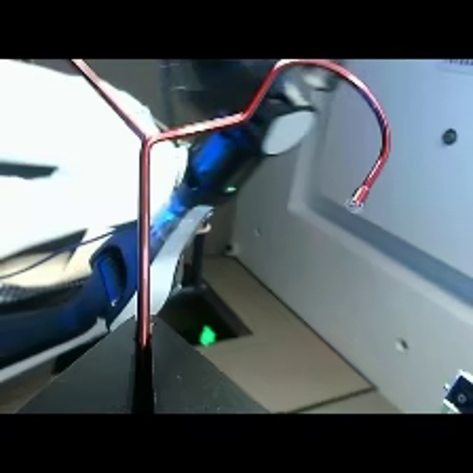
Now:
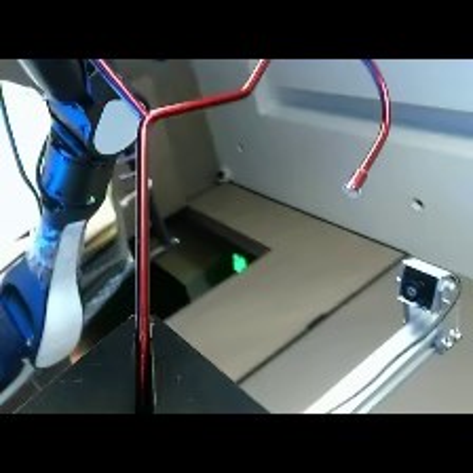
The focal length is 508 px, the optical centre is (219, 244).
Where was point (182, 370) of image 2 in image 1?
on the gripper
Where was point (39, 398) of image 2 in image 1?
on the gripper
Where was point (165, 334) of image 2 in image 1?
on the gripper
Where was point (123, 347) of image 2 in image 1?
on the gripper
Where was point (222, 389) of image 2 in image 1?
on the gripper
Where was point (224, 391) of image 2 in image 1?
on the gripper
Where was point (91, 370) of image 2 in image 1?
on the gripper
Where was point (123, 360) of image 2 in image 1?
on the gripper
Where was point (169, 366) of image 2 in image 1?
on the gripper
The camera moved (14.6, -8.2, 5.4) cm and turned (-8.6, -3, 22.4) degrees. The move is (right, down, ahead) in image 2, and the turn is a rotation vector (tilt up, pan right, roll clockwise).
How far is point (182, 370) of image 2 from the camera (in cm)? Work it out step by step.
In image 1: it moves with the camera, so can't triangulate
Depth by eye ≈ 11.9 cm
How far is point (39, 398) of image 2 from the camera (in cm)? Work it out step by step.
In image 1: it moves with the camera, so can't triangulate
Depth by eye ≈ 10.2 cm
